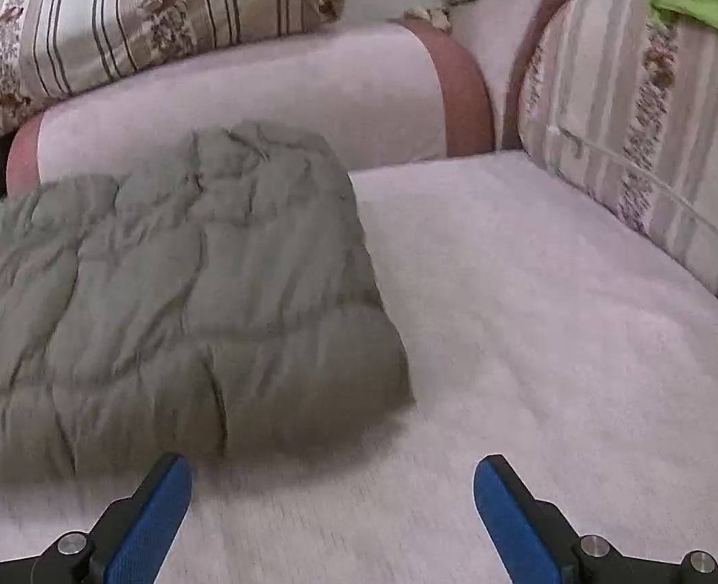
Point to a bolster, then give the depth in inches.
=> [259, 93], 21.3 inches
